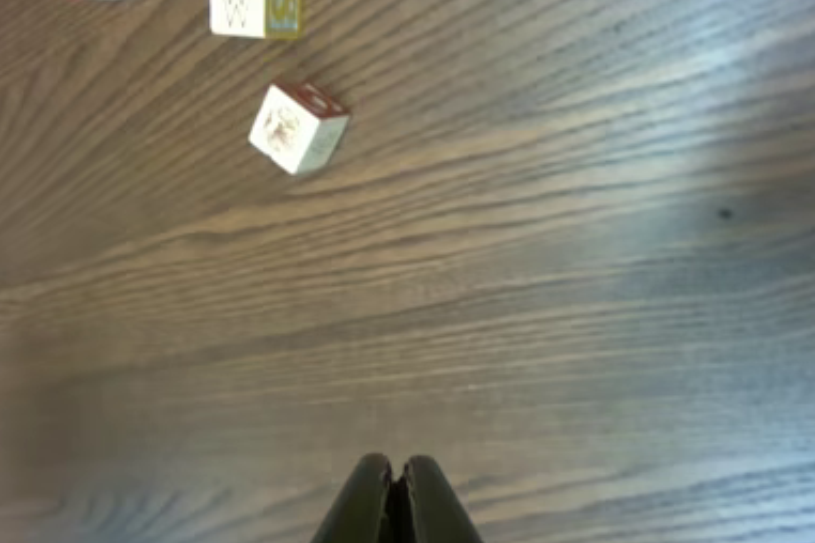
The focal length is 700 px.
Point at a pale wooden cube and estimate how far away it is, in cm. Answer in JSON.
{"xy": [302, 116], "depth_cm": 30.7}
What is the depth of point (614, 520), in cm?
31.6
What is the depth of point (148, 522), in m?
0.48
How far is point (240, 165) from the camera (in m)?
0.37
